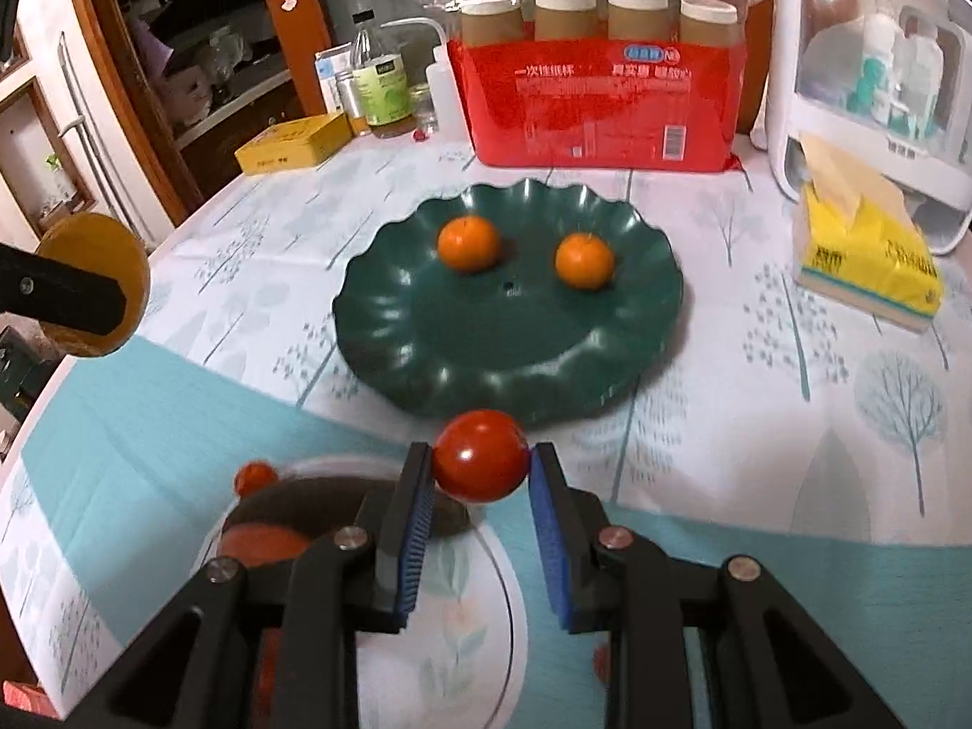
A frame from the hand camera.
Given the small orange at <469, 242> and the tomato at <480, 457>, the farther one from the lens is the small orange.
Edge to edge, the tomato at <480, 457> spans twenty-six millimetres.
To grasp the small orange at <469, 242>, the gripper must open about forty-six millimetres.
